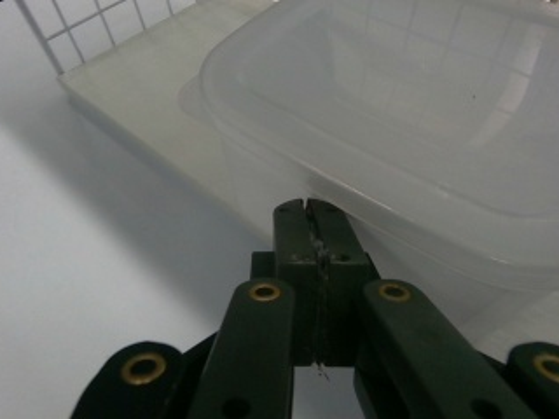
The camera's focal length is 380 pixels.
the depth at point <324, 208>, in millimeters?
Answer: Roughly 107 millimeters
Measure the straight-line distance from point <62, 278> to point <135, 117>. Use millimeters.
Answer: Roughly 92 millimeters
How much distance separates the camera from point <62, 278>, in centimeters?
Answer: Roughly 17 centimeters
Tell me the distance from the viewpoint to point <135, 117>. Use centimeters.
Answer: Roughly 21 centimeters
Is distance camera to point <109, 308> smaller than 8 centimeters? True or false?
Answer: False
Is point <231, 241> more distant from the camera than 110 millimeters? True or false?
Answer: True
